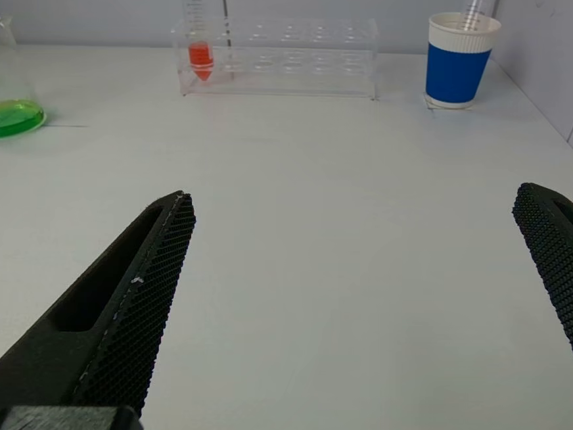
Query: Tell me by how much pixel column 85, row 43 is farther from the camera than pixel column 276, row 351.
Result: 45.3 cm
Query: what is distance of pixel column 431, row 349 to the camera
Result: 23.9 cm
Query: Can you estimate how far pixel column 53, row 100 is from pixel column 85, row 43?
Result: 21.9 cm
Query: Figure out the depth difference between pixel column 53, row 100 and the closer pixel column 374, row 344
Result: 28.3 cm
